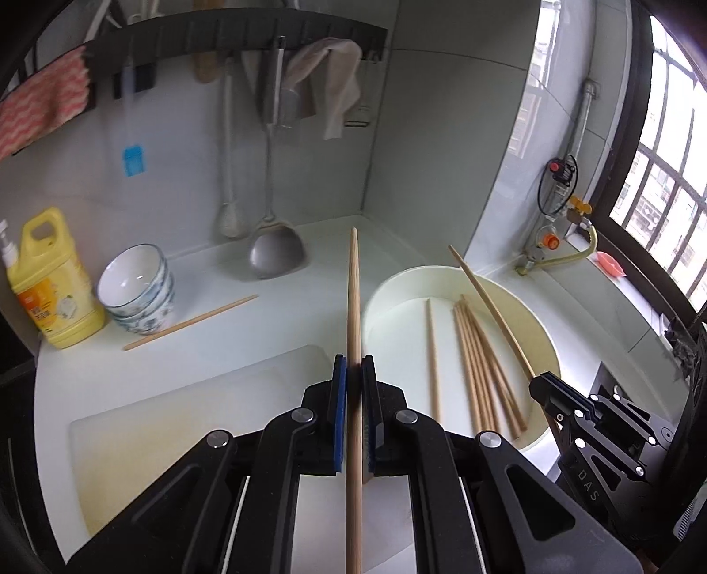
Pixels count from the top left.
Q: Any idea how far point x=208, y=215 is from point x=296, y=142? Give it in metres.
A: 0.194 meters
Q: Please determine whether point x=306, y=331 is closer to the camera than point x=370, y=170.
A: yep
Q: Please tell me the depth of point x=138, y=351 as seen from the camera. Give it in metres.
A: 0.301 meters
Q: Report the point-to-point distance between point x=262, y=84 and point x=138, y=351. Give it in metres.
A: 0.417 meters
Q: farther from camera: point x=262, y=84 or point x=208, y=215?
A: point x=208, y=215
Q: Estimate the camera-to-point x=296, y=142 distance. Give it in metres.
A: 0.401 meters
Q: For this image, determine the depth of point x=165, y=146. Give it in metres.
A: 0.278 meters
